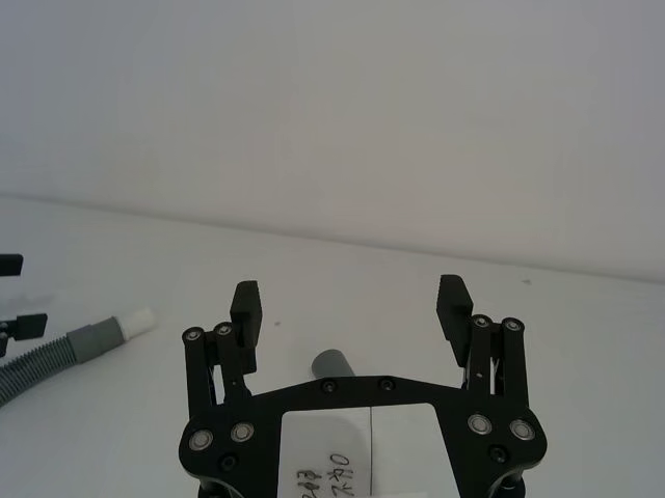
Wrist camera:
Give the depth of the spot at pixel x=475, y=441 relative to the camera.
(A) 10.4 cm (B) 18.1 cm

A

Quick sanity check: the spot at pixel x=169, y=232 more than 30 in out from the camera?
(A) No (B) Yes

A

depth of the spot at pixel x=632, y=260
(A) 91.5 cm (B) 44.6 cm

B

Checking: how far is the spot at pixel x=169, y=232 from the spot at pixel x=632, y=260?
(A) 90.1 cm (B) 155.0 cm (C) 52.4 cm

C

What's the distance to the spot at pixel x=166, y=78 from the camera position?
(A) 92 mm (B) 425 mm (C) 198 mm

B

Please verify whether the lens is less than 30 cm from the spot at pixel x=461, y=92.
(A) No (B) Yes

A

